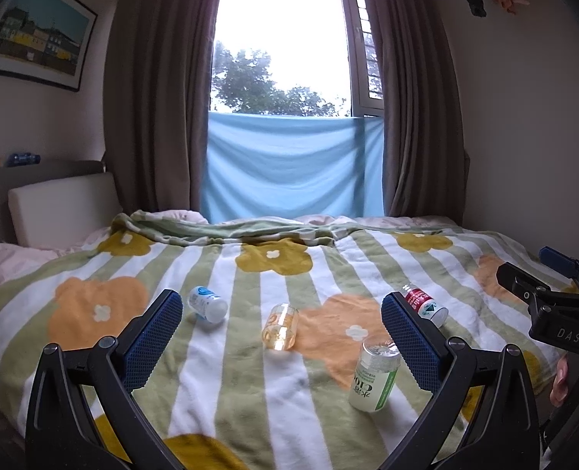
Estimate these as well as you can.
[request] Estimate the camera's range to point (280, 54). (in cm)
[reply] 111.9 cm
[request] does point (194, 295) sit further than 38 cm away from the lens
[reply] yes
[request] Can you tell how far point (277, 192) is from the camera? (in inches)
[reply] 50.6 in
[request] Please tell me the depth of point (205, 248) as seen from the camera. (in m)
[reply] 0.783 m
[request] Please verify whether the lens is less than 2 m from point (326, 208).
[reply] yes
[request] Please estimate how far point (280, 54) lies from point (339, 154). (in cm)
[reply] 71.5 cm
